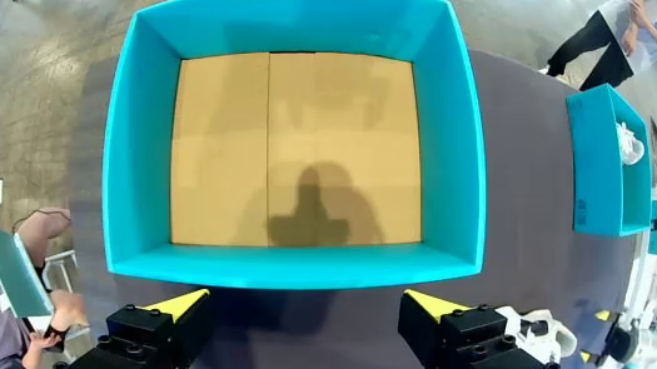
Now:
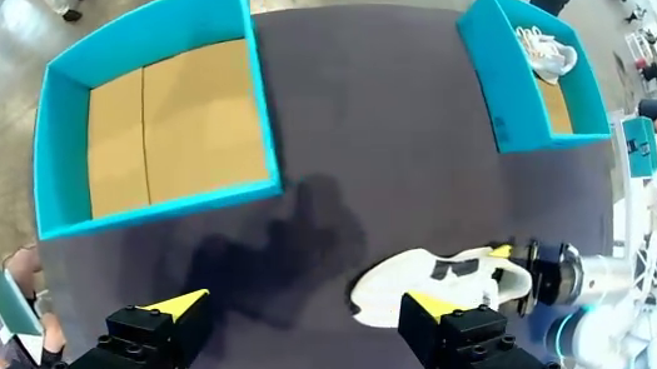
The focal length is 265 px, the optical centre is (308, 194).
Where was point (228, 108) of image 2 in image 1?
[383, 139]
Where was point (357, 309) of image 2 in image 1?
hidden
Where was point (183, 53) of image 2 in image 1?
[327, 50]
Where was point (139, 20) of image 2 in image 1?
out of view
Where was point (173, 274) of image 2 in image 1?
[278, 313]
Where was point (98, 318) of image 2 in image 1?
hidden
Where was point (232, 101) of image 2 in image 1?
[387, 133]
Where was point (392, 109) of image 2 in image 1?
[518, 179]
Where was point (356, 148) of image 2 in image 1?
[487, 212]
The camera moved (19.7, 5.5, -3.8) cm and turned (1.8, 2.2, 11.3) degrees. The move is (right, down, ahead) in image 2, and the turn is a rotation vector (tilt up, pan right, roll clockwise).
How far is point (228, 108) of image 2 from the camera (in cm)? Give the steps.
Same point in image 1: (383, 139)
Lens distortion: too large to triangulate
Estimated depth ≈ 38.6 cm
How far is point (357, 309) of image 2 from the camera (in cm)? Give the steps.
Same point in image 1: hidden, so can't triangulate
Estimated depth ≈ 34.8 cm
